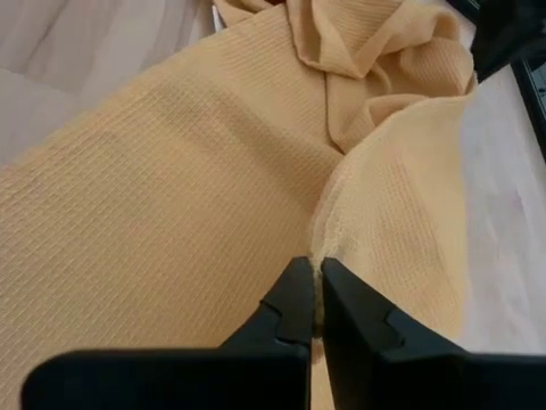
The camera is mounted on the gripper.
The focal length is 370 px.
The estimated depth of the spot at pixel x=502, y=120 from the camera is 522 millimeters.
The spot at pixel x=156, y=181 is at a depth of 205 millimeters.
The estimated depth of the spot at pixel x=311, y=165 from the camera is 260 millimeters.
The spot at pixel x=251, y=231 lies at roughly 224 millimeters from the camera.
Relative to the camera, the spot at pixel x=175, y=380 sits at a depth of 35 millimeters.
